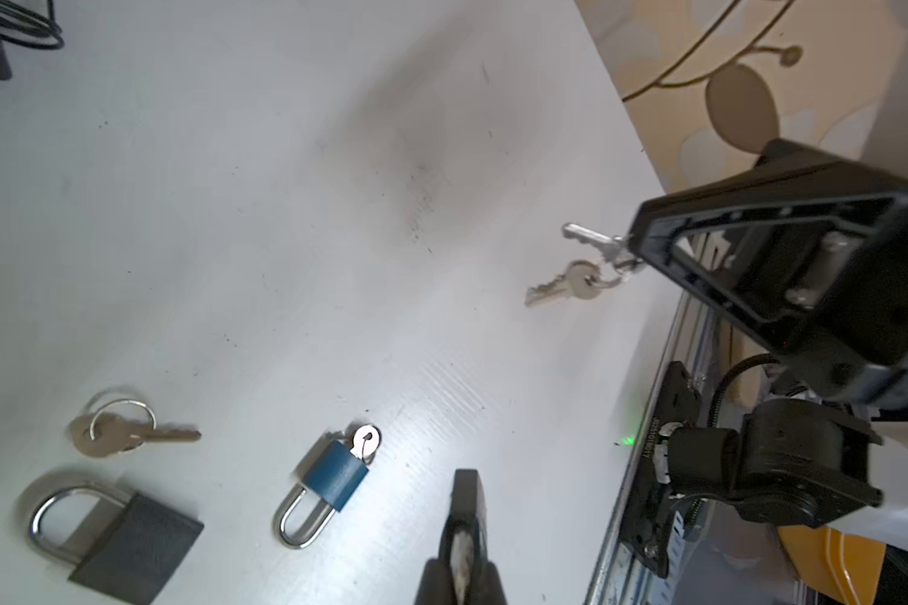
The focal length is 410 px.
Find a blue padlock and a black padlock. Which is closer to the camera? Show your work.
Blue padlock: pixel (337, 472), depth ≈ 20.2 cm
Black padlock: pixel (135, 556), depth ≈ 15.2 cm
Depths: 15.2 < 20.2
Closer to the camera: black padlock
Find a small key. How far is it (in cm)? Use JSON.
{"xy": [123, 435], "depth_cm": 15.9}
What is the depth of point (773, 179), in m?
0.142
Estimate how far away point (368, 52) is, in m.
0.243
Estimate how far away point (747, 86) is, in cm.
42.7
